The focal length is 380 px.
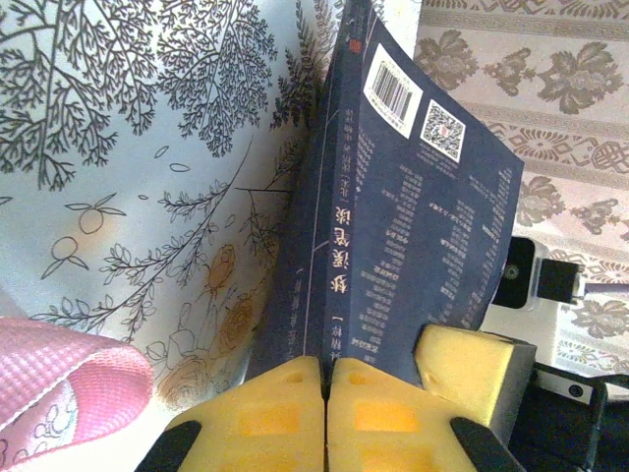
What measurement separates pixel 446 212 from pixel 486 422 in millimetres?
87

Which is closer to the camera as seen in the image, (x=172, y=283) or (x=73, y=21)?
(x=73, y=21)

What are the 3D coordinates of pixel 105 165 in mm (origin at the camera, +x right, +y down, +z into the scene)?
(-54, -18, 96)

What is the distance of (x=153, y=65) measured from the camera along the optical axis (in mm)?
101

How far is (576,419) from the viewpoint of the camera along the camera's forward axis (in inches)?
6.86

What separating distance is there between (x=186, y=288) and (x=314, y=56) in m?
0.12

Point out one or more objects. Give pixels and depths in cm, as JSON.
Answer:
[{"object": "navy book", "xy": [413, 236], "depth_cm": 16.1}]

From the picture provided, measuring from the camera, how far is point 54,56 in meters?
0.08

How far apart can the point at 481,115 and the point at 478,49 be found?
0.231ft

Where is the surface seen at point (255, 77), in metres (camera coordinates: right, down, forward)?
(-0.024, -0.060, 0.144)

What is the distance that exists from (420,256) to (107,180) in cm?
11.8

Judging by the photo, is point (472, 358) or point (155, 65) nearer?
point (155, 65)

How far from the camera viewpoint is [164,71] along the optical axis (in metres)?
0.10

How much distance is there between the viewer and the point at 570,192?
0.44 meters

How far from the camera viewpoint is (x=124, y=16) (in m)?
0.09

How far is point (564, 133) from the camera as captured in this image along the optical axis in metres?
0.41

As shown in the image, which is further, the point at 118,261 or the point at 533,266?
the point at 533,266

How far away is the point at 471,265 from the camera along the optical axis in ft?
0.60
